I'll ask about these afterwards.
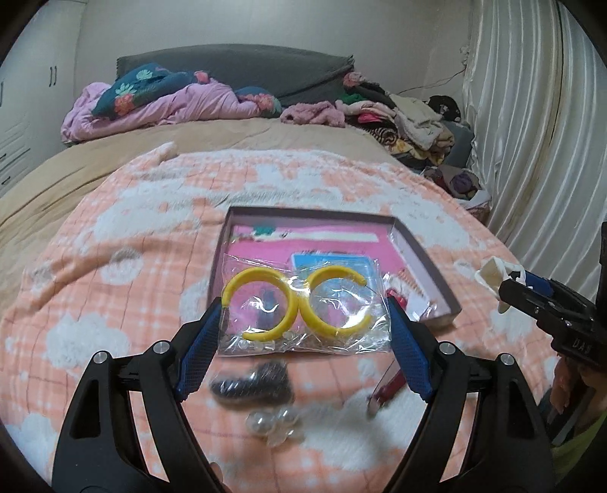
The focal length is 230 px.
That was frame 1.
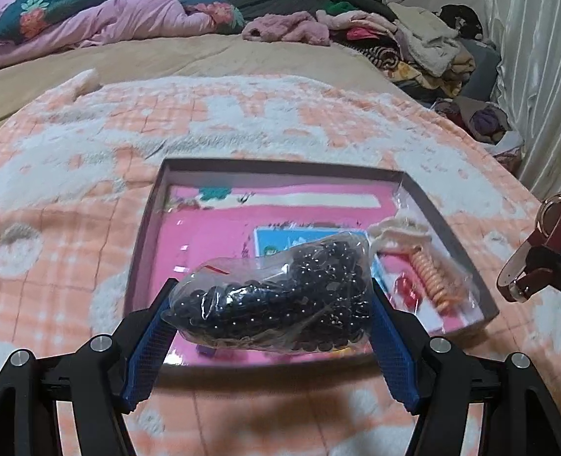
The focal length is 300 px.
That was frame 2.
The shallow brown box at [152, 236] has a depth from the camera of 25.5 cm.
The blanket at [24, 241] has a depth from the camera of 22.4 cm.
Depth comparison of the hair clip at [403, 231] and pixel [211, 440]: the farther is the hair clip at [403, 231].
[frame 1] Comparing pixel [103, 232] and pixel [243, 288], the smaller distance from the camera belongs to pixel [243, 288].
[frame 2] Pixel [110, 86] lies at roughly 56.9 cm from the camera.
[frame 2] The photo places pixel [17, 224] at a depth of 22.1 cm.
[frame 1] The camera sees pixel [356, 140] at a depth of 111.6 cm.
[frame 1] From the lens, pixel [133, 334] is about 19.3 cm away.
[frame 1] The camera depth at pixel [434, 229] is 48.5 cm.
